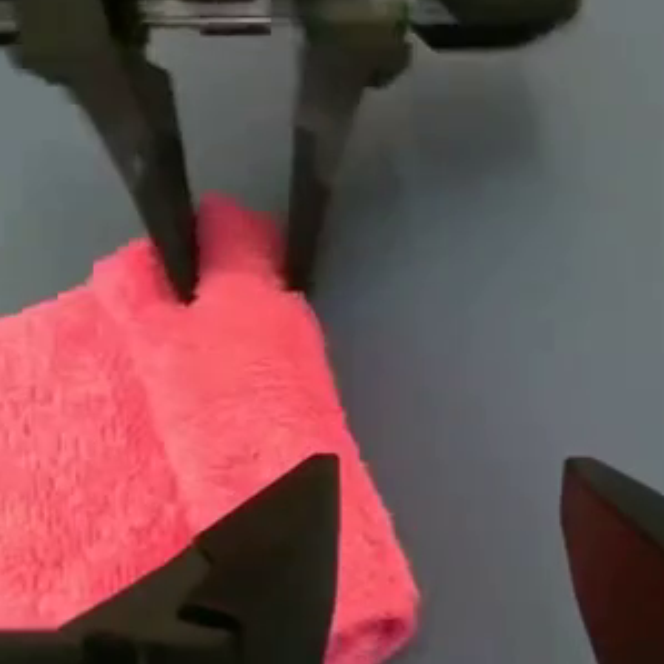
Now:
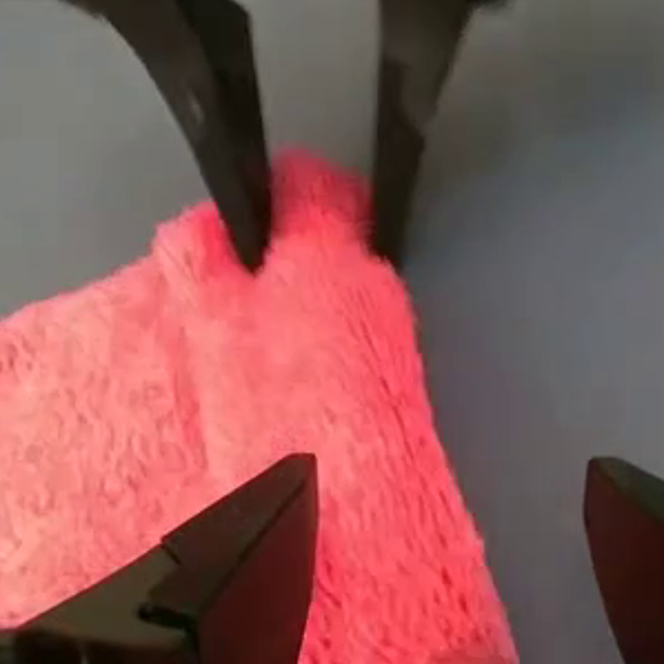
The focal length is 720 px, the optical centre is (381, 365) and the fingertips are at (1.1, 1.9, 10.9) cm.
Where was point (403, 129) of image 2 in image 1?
[312, 184]
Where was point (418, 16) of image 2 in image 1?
[324, 94]
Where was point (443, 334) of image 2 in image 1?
[347, 350]
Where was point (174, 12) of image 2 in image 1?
[125, 84]
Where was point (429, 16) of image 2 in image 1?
[334, 95]
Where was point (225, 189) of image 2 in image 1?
[164, 234]
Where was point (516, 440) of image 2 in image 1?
[421, 435]
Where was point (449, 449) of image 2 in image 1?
[360, 443]
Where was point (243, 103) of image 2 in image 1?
[175, 158]
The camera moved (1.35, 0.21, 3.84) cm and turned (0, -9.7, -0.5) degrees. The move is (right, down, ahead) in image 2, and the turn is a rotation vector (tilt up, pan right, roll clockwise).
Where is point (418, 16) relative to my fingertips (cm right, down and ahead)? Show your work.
Same point in image 1: (324, 94)
Lens distortion: small
Corrected for the turn = (324, 94) rotated by (0, 9.7, 0.5) degrees = (449, 94)
Shift in y = 94 - 16 = 78 px
Pixels from centre = 94 - 365 = -271 px
Depth = (focal length × move down - pixels from centre × move ahead) / shift = (720 × 0.21 - (-271) × 3.84) / 78 = (151.2 - (-1040.64)) / 78 = 1191.84 / 78 = 15.3 cm
Right of the camera = (x - centre x) × depth / focal length = (418 - 381) × 15.3 / 720 = 0.8 cm
Down from the camera = (y - centre y) × depth / focal length = (16 - 365) × 15.3 / 720 = -7.4 cm
From the fingertips = (right, down, depth) - fingertips = (0.8, -7.4, 15.3) - (1.1, 1.9, 10.9) = (-0.3, -9.3, 4.4) cm
Between the fingers? no
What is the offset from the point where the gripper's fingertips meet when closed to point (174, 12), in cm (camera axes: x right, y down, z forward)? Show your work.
Same point in image 1: (125, 84)
Lens distortion: small
Corrected for the turn = (125, 84) rotated by (0, 9.7, 0.5) degrees = (258, 95)
Shift in x = 258 - 174 = 84 px
Pixels from centre = 258 - 381 = -123 px
Depth = (focal length × move right - pixels from centre × move ahead) / shift = (720 × 1.35 - (-123) × 3.84) / 84 = (972 - (-472.32)) / 84 = 1444.32 / 84 = 17.2 cm
Right of the camera = (x - centre x) × depth / focal length = (174 - 381) × 17.2 / 720 = -4.9 cm
Down from the camera = (y - centre y) × depth / focal length = (12 - 365) × 17.2 / 720 = -8.4 cm
From the fingertips = (right, down, depth) - fingertips = (-4.9, -8.4, 17.2) - (1.1, 1.9, 10.9) = (-6.0, -10.3, 6.3) cm
Between the fingers? no
